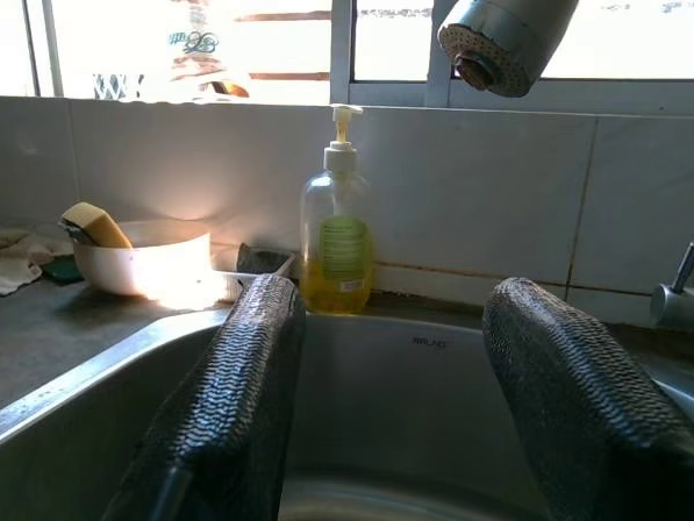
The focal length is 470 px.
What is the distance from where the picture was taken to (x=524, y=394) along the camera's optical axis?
0.271 ft

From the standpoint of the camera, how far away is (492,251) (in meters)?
0.464

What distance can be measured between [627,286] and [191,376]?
1.527ft

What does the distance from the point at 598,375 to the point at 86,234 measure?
1.508 feet

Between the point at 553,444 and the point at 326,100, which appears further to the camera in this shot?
the point at 326,100

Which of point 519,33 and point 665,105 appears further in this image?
point 665,105

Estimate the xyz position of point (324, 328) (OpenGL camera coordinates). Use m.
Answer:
(-0.021, -0.065, -0.453)

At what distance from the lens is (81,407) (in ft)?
1.016

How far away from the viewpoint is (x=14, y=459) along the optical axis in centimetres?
26.8

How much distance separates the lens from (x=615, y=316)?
0.444 metres

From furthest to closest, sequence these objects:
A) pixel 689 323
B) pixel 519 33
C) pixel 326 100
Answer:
pixel 326 100 → pixel 689 323 → pixel 519 33

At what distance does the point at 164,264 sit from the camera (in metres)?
0.460

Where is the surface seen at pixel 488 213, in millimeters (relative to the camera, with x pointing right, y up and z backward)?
(138, 46, -457)

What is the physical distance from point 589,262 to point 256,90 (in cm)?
44.3

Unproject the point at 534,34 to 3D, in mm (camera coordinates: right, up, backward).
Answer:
(78, 94, -194)

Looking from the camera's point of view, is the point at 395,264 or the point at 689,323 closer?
the point at 689,323

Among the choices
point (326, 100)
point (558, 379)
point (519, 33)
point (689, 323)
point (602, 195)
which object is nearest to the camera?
point (558, 379)

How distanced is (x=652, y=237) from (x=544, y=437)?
0.426 metres

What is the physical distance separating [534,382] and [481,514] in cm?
43.6

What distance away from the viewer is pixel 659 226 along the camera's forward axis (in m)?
0.417

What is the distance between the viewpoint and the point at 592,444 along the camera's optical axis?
6.2 centimetres

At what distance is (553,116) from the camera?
0.423 m

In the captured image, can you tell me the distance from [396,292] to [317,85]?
0.905 feet
